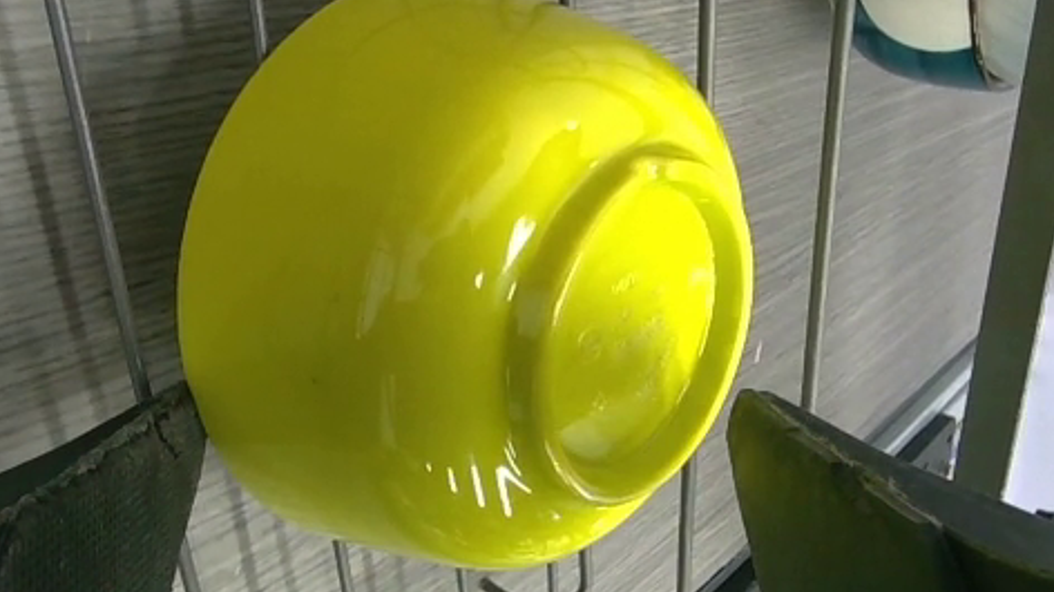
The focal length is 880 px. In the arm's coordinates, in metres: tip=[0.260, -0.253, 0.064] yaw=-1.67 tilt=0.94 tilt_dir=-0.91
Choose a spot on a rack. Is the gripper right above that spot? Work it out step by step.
Rack: pixel (990, 445)
Where the gripper would land: (473, 402)
Offset right in the picture ≈ 0.087 m
Offset up in the picture ≈ -0.018 m
Picture right, in the arm's axes = (cos(yaw), sin(yaw)) = (cos(-1.67), sin(-1.67)) = (-0.099, -0.995)
Picture up, in the arm's axes = (-sin(yaw), cos(yaw)) = (0.995, -0.099)
Move = offset right × picture right + offset up × picture up = 0.087 × (-0.099, -0.995) + (-0.018) × (0.995, -0.099) = (-0.027, -0.085) m
Goal = tip + move = (0.260, -0.253) + (-0.027, -0.085) = (0.233, -0.338) m
Distance to move = √((-0.027)² + (-0.085)²) = 0.089 m
Lined up (within 0.02 m)? 0.089 ≥ 0.02, so no
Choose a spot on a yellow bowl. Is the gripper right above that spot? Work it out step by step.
Yellow bowl: pixel (463, 266)
Where the gripper would land: (473, 402)
Offset right in the picture ≈ -0.017 m
Offset up in the picture ≈ 0.030 m
Picture right, in the arm's axes = (cos(yaw), sin(yaw)) = (cos(-1.67), sin(-1.67)) = (-0.099, -0.995)
Picture up, in the arm's axes = (-sin(yaw), cos(yaw)) = (0.995, -0.099)
Move = offset right × picture right + offset up × picture up = -0.017 × (-0.099, -0.995) + 0.030 × (0.995, -0.099) = (0.032, 0.014) m
Goal = tip + move = (0.260, -0.253) + (0.032, 0.014) = (0.292, -0.239) m
Distance to move = √(0.032² + 0.014²) = 0.035 m
Lined up (within 0.02 m)? 0.035 ≥ 0.02, so no
